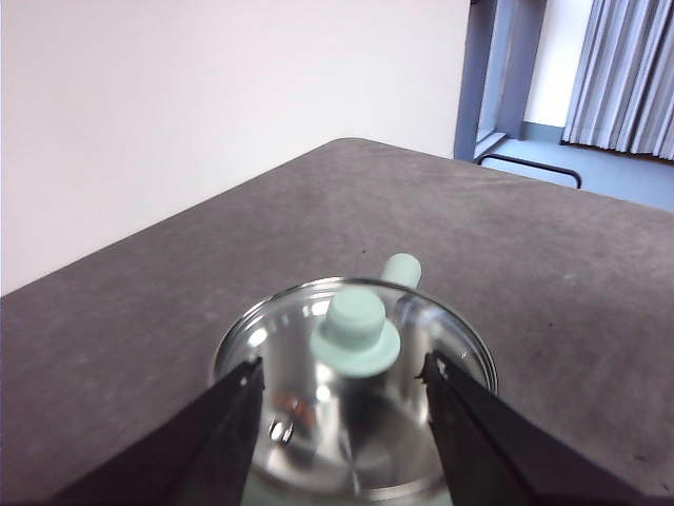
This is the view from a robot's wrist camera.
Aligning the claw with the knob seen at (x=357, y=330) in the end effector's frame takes 6mm to the right and 52mm down.
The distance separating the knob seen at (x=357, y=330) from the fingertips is 122mm.
